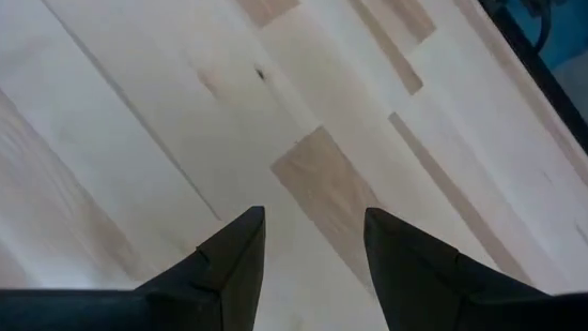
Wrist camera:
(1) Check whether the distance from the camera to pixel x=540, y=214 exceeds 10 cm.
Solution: Yes.
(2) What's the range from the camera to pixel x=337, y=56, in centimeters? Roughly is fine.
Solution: 24 cm.
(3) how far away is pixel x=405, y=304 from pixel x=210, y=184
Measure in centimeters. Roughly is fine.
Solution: 15 cm.
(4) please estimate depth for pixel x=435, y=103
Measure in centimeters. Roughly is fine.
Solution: 26 cm.
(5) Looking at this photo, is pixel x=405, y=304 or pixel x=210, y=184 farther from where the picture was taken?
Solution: Pixel x=210, y=184.
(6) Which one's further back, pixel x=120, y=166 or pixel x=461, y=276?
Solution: Pixel x=120, y=166.
